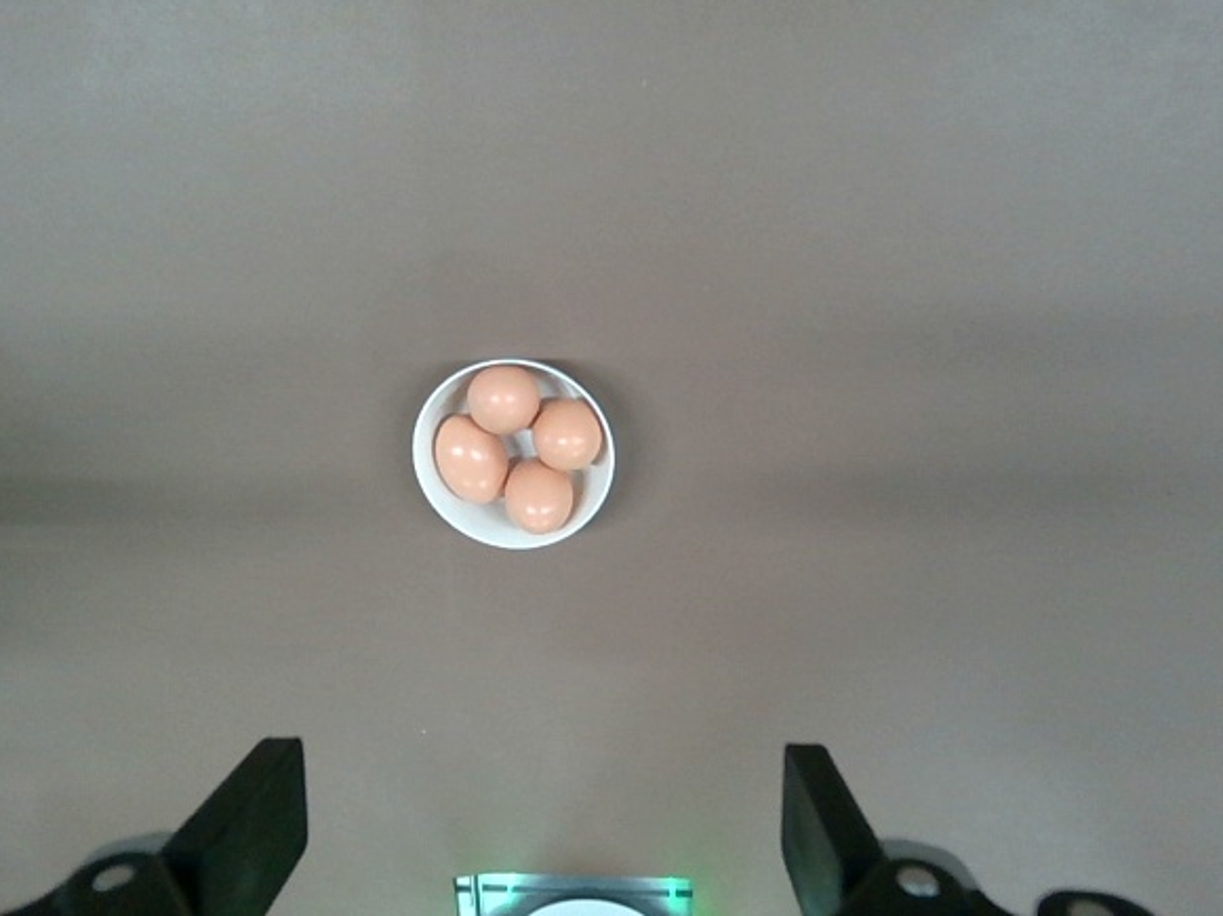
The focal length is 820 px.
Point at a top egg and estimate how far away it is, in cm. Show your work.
Position in the image: (504, 392)
Edges: (500, 368), (508, 435)
Span in the image = sqrt((508 - 500)**2 + (435 - 368)**2) = 67 px
True span ~ 3.9 cm
Depth = focal length * true span / span in the image = 820 * 3.9 / 67 = 47.7 cm
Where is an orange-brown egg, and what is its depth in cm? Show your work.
Position in the image: (569, 439)
Edges: (567, 399), (567, 470)
Span in the image = 470 - 399 = 71 px
True span ~ 4.2 cm
Depth = focal length * true span / span in the image = 820 * 4.2 / 71 = 48.5 cm
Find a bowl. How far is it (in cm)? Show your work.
Position in the image: (485, 523)
Edges: (413, 453), (613, 453)
Span in the image = 613 - 413 = 200 px
True span ~ 12.0 cm
Depth = focal length * true span / span in the image = 820 * 12.0 / 200 = 49.2 cm
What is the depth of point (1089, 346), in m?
0.491
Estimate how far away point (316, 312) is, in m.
0.498
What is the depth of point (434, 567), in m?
0.562
